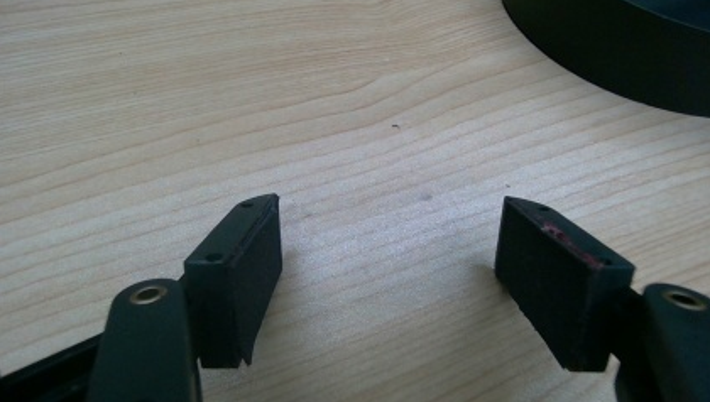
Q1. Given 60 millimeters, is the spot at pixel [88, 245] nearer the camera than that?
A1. no

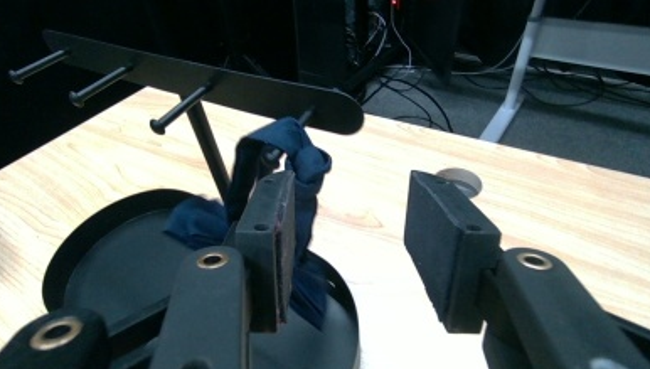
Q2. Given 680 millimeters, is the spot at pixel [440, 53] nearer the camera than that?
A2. no

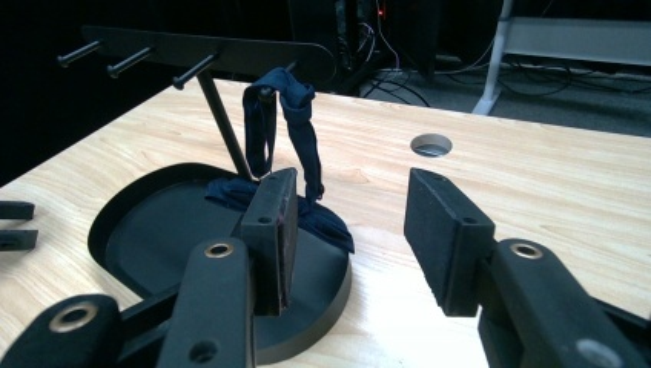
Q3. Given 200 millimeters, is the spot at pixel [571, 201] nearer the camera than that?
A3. no

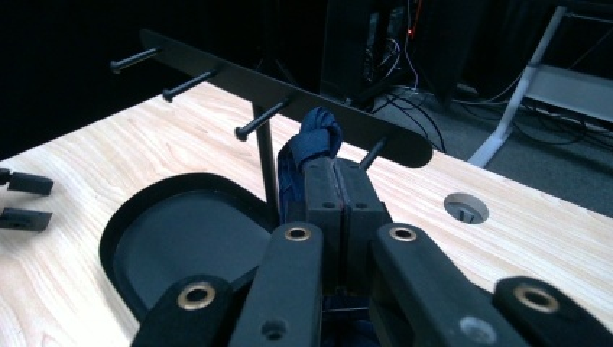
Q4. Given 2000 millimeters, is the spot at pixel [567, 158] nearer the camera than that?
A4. yes

